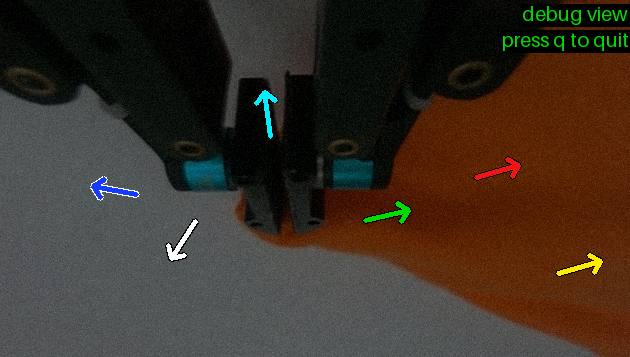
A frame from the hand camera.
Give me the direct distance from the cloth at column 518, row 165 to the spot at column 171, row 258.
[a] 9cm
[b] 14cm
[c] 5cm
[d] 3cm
b
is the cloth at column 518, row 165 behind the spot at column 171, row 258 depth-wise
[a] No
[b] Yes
a
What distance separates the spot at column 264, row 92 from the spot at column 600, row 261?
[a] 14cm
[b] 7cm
a
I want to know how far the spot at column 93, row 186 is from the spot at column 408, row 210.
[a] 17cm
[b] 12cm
b
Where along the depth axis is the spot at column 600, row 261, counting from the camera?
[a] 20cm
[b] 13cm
b
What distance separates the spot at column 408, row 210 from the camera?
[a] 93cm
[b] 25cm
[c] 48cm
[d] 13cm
d
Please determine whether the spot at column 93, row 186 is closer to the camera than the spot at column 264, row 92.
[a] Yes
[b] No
b
